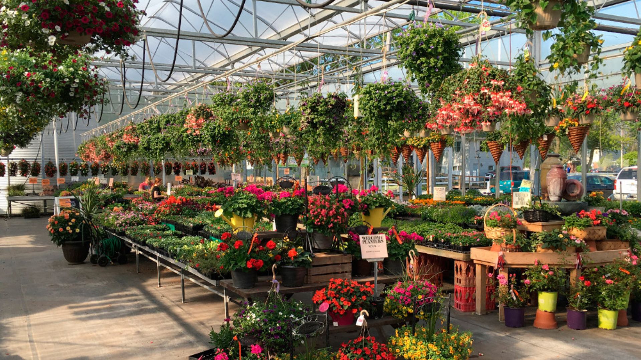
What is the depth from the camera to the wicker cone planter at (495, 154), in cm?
868.0
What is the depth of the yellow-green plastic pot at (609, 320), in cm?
523.0
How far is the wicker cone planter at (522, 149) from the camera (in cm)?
803.9
